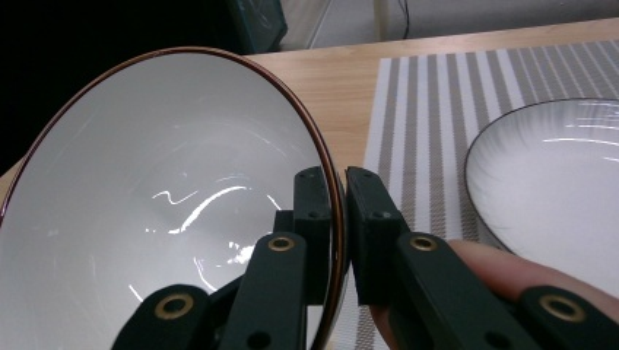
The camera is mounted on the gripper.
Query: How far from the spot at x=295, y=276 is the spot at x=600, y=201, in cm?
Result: 27.1 centimetres
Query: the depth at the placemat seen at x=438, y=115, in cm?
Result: 33.3 centimetres
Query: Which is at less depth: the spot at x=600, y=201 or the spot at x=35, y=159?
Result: the spot at x=35, y=159
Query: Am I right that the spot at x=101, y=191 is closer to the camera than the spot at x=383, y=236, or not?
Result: no
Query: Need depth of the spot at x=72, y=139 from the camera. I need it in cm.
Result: 15.4 centimetres
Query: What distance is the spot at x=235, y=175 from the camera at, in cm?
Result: 16.5 centimetres
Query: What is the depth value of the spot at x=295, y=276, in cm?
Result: 6.1 centimetres
